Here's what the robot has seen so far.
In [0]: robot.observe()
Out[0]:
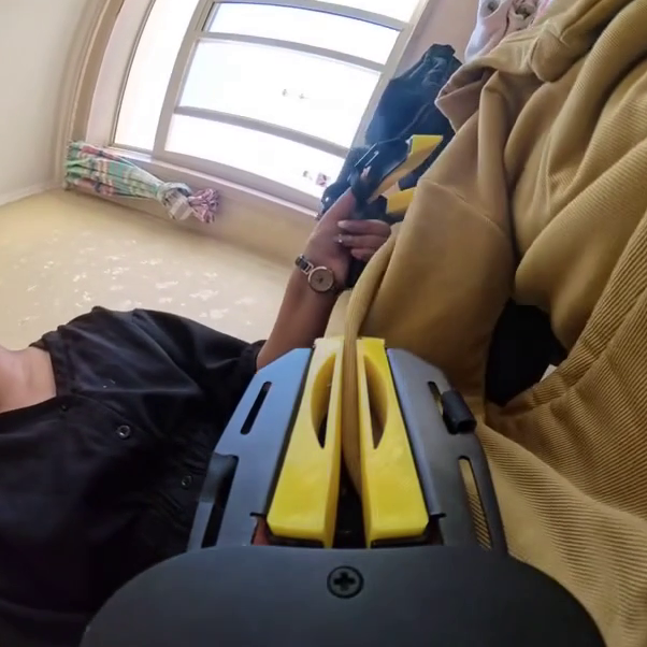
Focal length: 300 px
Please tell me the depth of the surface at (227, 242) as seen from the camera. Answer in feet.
Around 5.4ft.
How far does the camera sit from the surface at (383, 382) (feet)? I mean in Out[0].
Around 0.3ft.
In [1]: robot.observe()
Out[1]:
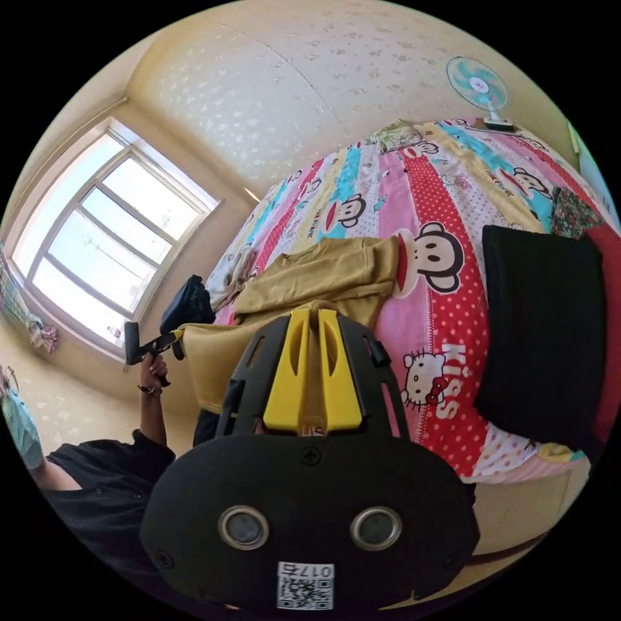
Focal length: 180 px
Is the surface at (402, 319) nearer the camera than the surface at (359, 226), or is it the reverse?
The surface at (402, 319).
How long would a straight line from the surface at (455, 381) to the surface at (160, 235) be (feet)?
Around 6.7ft.
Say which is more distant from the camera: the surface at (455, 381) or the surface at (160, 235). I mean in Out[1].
The surface at (160, 235).
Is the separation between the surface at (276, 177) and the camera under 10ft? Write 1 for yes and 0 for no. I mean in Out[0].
1
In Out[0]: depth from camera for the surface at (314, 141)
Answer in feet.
Around 4.8ft.
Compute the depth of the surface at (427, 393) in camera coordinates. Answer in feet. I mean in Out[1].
Around 0.7ft.
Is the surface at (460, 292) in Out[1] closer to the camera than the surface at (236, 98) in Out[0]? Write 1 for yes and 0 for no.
1
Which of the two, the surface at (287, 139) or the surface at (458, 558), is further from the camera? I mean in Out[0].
The surface at (287, 139).
